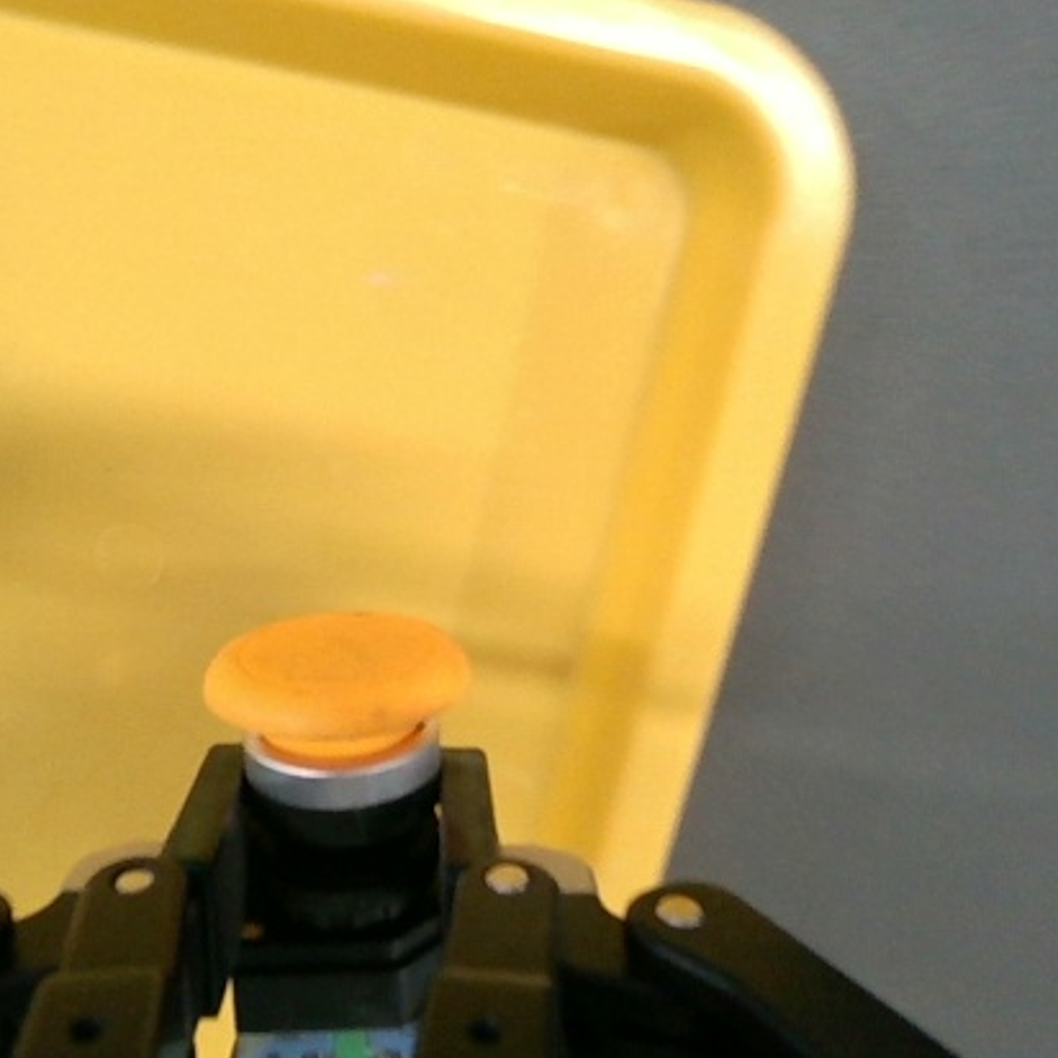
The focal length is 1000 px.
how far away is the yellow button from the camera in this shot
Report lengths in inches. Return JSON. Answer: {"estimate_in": 5.3}
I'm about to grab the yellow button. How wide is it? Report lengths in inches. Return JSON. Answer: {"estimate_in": 1.5}
